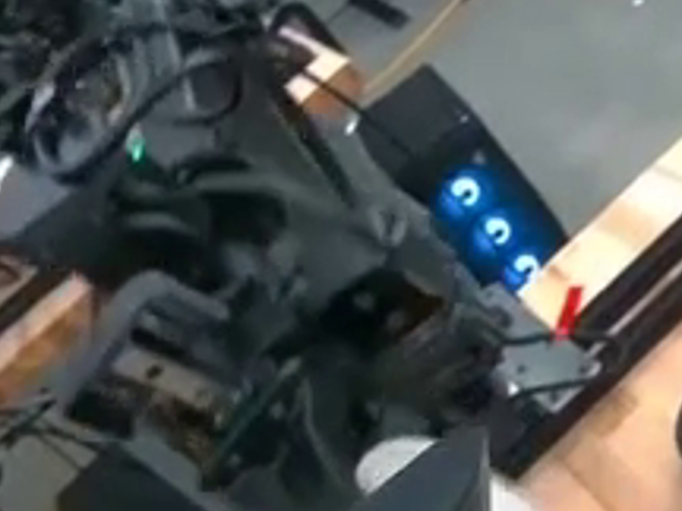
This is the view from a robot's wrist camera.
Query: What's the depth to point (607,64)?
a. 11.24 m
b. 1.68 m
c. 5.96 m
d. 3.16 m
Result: d
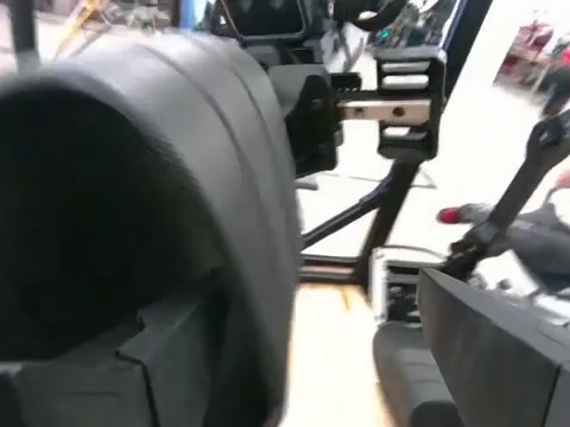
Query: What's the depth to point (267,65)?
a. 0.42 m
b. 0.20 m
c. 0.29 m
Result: b
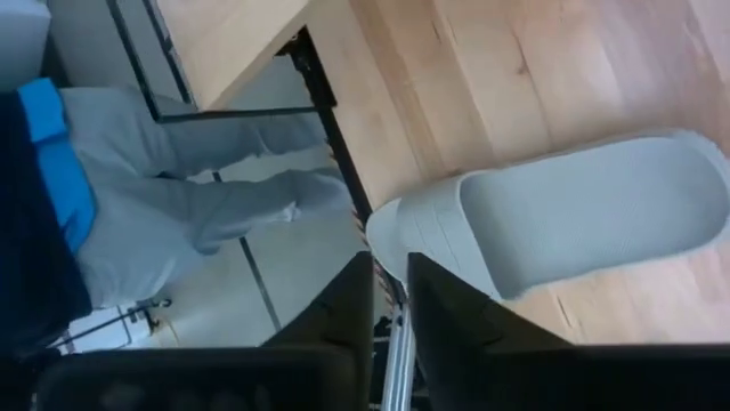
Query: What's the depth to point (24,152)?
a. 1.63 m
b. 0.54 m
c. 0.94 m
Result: b
